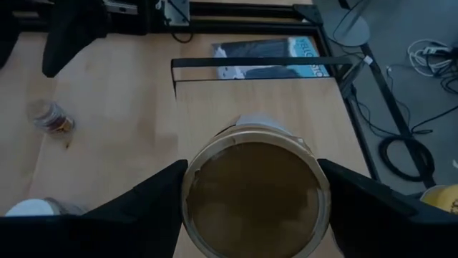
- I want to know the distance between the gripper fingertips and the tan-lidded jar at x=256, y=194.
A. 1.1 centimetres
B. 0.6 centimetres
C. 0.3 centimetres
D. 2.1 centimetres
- D
